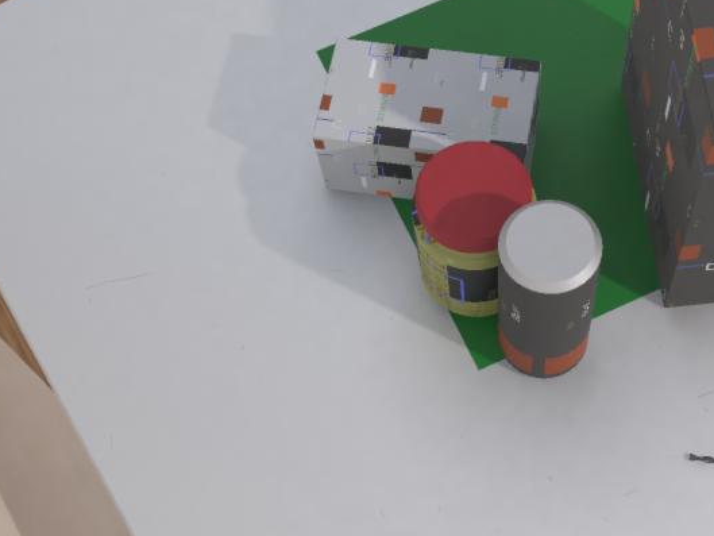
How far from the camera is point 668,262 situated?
715 mm

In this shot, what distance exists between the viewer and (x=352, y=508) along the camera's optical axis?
716 mm

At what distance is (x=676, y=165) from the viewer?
2.164 feet

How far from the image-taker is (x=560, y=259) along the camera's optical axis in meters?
0.621

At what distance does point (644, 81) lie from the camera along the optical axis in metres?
0.728

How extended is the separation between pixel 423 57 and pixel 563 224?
18.3 centimetres

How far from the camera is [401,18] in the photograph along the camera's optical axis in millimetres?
858

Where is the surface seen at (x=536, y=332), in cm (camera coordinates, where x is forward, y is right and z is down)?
(66.9, 9.7, 3.5)

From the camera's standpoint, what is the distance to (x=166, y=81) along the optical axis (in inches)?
33.72

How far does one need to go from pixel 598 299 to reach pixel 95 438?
1.037 ft

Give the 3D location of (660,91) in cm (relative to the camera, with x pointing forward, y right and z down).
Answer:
(68.2, 16.9, -9.8)

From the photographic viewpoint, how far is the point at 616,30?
32.89 inches

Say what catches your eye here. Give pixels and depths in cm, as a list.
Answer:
- jar (466, 222): 67.2 cm
